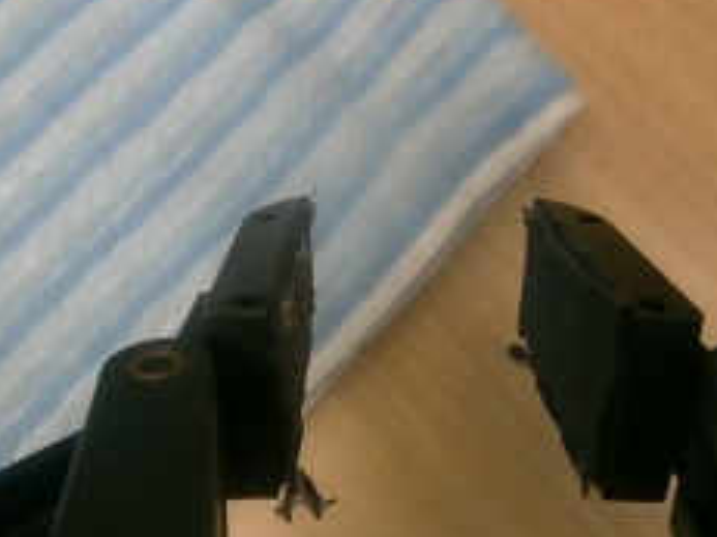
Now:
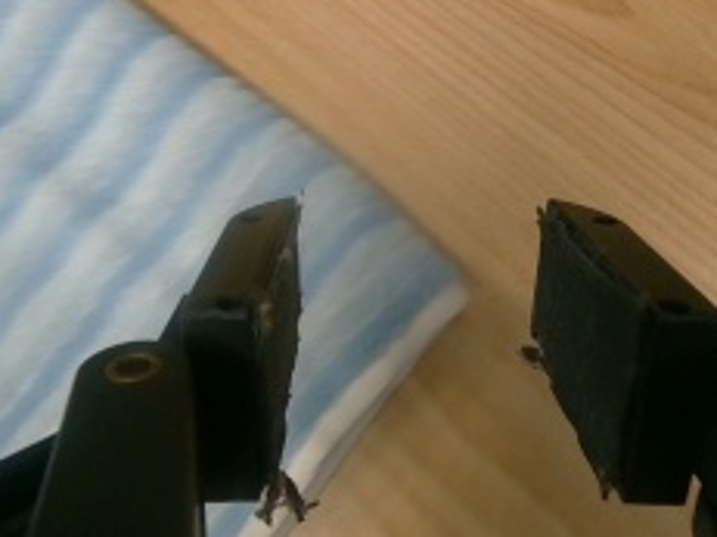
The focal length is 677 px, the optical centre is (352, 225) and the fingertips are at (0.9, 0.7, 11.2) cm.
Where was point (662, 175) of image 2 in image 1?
out of view
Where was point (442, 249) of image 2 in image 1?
[565, 56]
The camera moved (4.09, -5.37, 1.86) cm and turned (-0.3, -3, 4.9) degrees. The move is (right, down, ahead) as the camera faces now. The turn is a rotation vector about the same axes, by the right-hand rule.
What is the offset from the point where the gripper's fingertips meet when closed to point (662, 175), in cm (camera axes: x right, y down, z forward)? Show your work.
In image 1: out of view, so can't triangulate
Depth by eye ≈ 17.0 cm
Right of the camera = (x - centre x) · depth / focal length = (662 - 352) · 17.0 / 677 = 7.8 cm
Down from the camera = (y - centre y) · depth / focal length = (175 - 225) · 17.0 / 677 = -1.3 cm
From the fingertips = (right, down, depth) - fingertips = (7.8, -1.3, 17.0) - (0.9, 0.7, 11.2) = (6.9, -2.0, 5.8) cm
Would closing now pinch that exact spot? no
